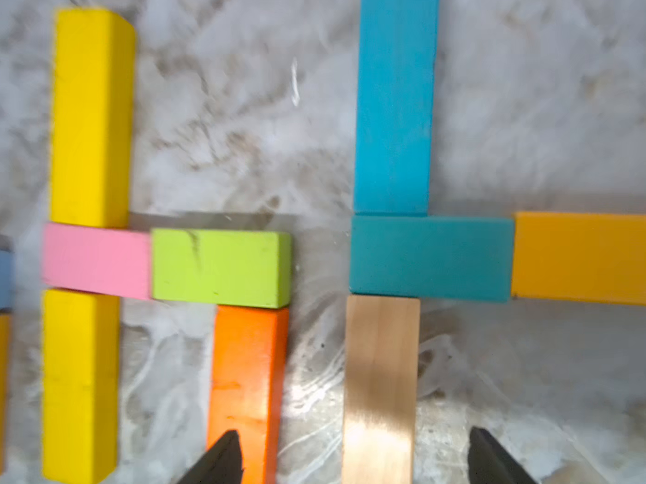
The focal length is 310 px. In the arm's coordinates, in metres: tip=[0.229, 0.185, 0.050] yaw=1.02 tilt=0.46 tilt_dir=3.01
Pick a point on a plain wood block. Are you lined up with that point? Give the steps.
Plain wood block: at (378, 377)
Where the gripper would land: (373, 399)
Gap right in the picture ≈ 0.002 m
Gap up in the picture ≈ 0.008 m
Picture right, in the arm's axes = (cos(yaw), sin(yaw)) = (cos(1.02), sin(1.02)) = (0.523, 0.852)
Picture up, in the arm's axes = (-sin(yaw), cos(yaw)) = (-0.852, 0.523)
Move = gap right * picture right + gap up * picture up = 0.002 * (0.523, 0.852) + 0.008 * (-0.852, 0.523) = (-0.006, 0.006) m
New position = tip + move = (0.229, 0.185) + (-0.006, 0.006) = (0.223, 0.191) m
Distance to move = sqrt((-0.006)^2 + 0.006^2) = 0.008 m
Lined up (within 0.02 m)? 0.008 < 0.02, so yes
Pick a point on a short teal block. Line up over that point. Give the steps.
Short teal block: at (428, 258)
Where the gripper would land: (373, 399)
Gap right in the picture ≈ 0.021 m
Gap up in the picture ≈ 0.054 m
Picture right, in the arm's axes = (cos(yaw), sin(yaw)) = (cos(1.02), sin(1.02)) = (0.523, 0.852)
Picture up, in the arm's axes = (-sin(yaw), cos(yaw)) = (-0.852, 0.523)
Move = gap right * picture right + gap up * picture up = 0.021 * (0.523, 0.852) + 0.054 * (-0.852, 0.523) = (-0.035, 0.046) m
New position = tip + move = (0.229, 0.185) + (-0.035, 0.046) = (0.194, 0.231) m
Distance to move = sqrt((-0.035)^2 + 0.046^2) = 0.058 m
Lined up before moving (within 0.02 m)? 0.058 >= 0.02, so no
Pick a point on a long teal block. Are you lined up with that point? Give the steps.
Long teal block: at (395, 104)
Where the gripper would land: (373, 399)
Gap right in the picture ≈ 0.008 m
Gap up in the picture ≈ 0.107 m
Picture right, in the arm's axes = (cos(yaw), sin(yaw)) = (cos(1.02), sin(1.02)) = (0.523, 0.852)
Picture up, in the arm's axes = (-sin(yaw), cos(yaw)) = (-0.852, 0.523)
Move = gap right * picture right + gap up * picture up = 0.008 * (0.523, 0.852) + 0.107 * (-0.852, 0.523) = (-0.087, 0.063) m
New position = tip + move = (0.229, 0.185) + (-0.087, 0.063) = (0.142, 0.248) m
Distance to move = sqrt((-0.087)^2 + 0.063^2) = 0.107 m
Lined up (within 0.02 m)? 0.107 >= 0.02, so no
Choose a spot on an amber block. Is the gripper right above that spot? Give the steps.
Amber block: at (610, 261)
Where the gripper would land: (373, 399)
Gap right in the picture ≈ 0.082 m
Gap up in the picture ≈ 0.053 m
Picture right, in the arm's axes = (cos(yaw), sin(yaw)) = (cos(1.02), sin(1.02)) = (0.523, 0.852)
Picture up, in the arm's axes = (-sin(yaw), cos(yaw)) = (-0.852, 0.523)
Move = gap right * picture right + gap up * picture up = 0.082 * (0.523, 0.852) + 0.053 * (-0.852, 0.523) = (-0.002, 0.098) m
New position = tip + move = (0.229, 0.185) + (-0.002, 0.098) = (0.227, 0.283) m
Distance to move = sqrt((-0.002)^2 + 0.098^2) = 0.098 m
Lined up (within 0.02 m)? 0.098 >= 0.02, so no
